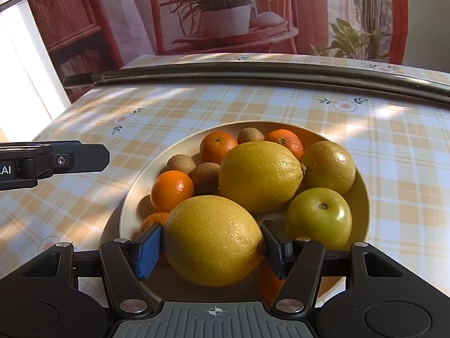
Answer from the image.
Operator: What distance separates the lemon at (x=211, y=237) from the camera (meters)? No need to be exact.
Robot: 0.11 meters, roughly.
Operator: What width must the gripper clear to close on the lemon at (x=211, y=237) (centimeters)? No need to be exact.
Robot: Around 5 centimeters across.
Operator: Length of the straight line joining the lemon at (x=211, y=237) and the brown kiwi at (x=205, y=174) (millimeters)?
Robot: Best guess: 116 millimeters.
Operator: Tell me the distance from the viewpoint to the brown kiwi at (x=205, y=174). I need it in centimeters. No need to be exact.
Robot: 23 centimeters.
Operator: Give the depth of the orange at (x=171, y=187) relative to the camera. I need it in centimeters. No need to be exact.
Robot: The orange at (x=171, y=187) sits about 21 centimeters away.
